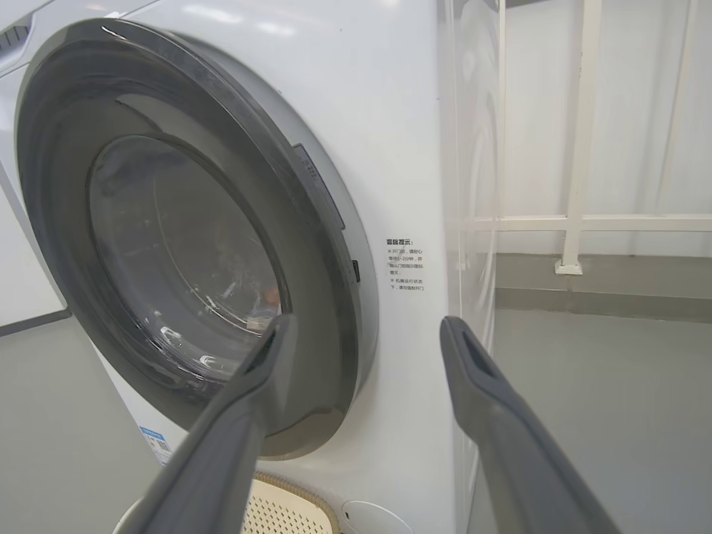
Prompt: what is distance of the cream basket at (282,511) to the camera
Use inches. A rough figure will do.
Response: Looks like 20 inches.

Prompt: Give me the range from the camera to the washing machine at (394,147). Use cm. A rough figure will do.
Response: Looks like 26 centimeters.

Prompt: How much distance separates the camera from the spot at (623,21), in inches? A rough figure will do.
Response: I'd say 29 inches.

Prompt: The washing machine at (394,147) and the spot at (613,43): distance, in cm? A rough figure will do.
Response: Best guess: 84 centimeters.

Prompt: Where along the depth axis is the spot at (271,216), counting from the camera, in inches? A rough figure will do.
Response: About 11 inches from the camera.

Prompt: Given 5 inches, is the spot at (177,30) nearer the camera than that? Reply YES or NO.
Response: NO

